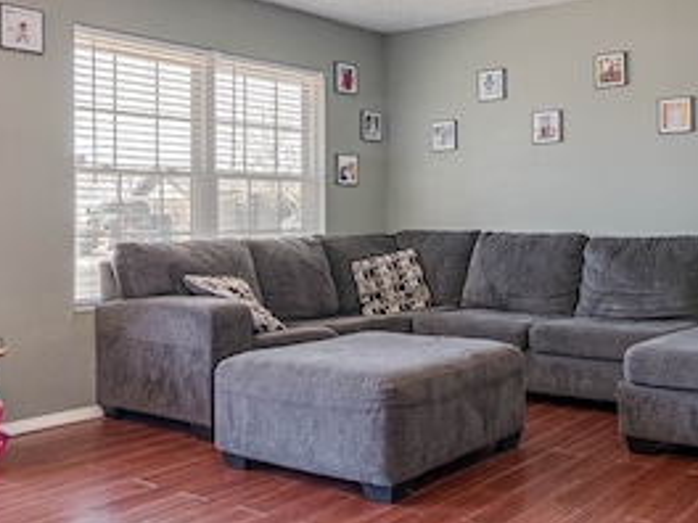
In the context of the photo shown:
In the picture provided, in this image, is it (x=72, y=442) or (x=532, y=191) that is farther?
(x=532, y=191)

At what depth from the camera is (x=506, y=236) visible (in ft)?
17.4

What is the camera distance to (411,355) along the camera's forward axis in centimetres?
335

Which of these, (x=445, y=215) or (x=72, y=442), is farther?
(x=445, y=215)

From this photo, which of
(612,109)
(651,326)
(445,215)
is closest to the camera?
(651,326)

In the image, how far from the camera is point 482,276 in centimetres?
527

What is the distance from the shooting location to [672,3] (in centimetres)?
471

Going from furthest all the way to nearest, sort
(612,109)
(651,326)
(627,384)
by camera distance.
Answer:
(612,109), (651,326), (627,384)

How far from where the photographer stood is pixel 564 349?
172 inches

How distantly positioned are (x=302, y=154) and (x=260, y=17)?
982mm

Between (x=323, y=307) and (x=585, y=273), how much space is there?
1591 mm

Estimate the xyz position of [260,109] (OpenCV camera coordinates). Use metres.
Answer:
(-0.56, -1.02, 5.58)

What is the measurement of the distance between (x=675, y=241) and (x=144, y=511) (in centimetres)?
306

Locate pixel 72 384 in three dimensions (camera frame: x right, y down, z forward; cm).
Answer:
(-139, 62, 462)

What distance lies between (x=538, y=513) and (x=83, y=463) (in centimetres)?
201

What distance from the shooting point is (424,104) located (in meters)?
6.13

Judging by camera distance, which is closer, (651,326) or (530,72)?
(651,326)

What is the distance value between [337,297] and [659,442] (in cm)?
232

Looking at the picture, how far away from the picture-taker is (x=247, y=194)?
18.1 feet

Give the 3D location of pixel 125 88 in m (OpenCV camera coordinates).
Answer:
(-1.23, -0.99, 4.86)

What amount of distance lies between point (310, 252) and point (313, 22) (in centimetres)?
173

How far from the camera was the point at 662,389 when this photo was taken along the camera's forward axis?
3384mm

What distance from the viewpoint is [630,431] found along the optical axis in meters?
3.47
